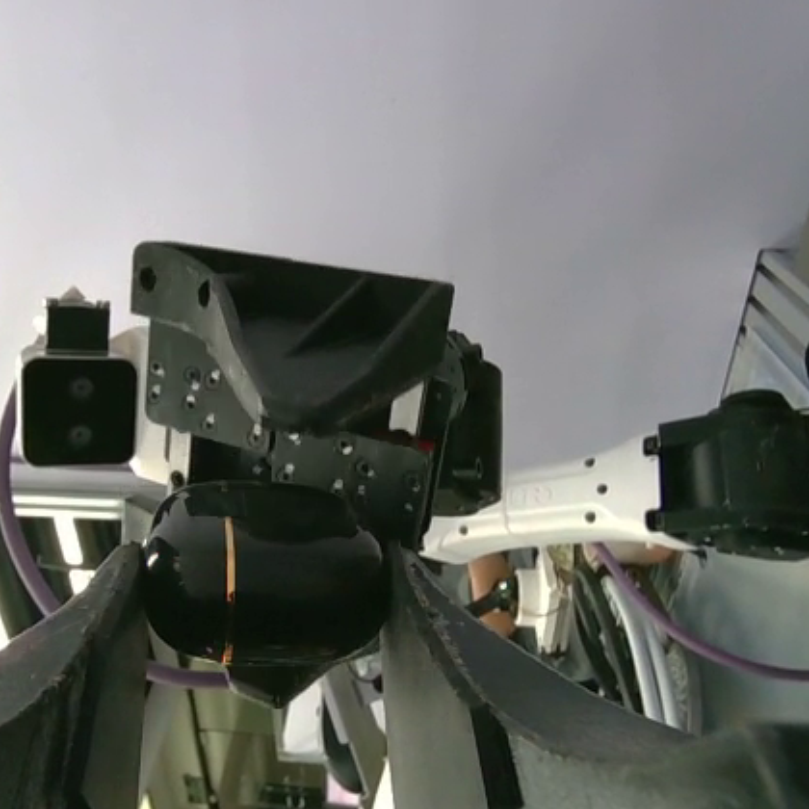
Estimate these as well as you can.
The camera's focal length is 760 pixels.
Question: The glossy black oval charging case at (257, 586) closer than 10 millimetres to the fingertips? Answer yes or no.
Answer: no

